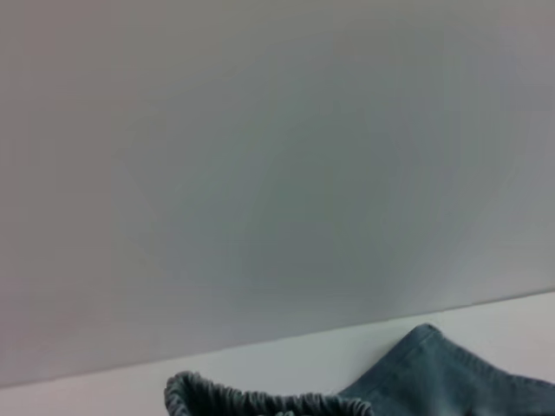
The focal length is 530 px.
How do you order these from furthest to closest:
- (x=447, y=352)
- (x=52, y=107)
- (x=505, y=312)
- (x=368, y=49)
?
(x=505, y=312) → (x=447, y=352) → (x=368, y=49) → (x=52, y=107)

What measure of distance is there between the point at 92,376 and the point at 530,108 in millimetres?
479

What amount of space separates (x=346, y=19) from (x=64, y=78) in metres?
0.200

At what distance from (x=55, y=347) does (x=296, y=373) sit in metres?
0.213

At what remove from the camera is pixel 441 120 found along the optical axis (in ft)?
1.587

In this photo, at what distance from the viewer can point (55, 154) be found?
346 millimetres

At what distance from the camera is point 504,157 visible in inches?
21.68

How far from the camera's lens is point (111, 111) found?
0.344 metres

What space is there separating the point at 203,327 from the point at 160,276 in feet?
0.255

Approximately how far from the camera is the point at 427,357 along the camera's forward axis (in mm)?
518

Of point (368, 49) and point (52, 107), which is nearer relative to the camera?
point (52, 107)

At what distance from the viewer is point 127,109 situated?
1.143 feet

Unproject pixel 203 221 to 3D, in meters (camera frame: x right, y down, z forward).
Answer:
(-0.054, 0.009, 0.426)

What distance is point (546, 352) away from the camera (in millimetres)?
614

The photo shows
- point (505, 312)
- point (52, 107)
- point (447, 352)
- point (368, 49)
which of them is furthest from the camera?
point (505, 312)

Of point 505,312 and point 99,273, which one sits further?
point 505,312

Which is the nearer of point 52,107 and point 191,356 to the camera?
point 52,107

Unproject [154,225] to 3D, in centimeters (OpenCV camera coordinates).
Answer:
(-9.0, 1.2, 40.8)

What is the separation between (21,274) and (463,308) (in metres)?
0.504

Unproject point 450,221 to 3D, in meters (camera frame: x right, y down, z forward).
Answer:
(0.192, 0.011, 0.568)

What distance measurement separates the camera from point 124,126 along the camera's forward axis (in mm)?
355

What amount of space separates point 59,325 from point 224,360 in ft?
0.499

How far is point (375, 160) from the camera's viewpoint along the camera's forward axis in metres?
0.474
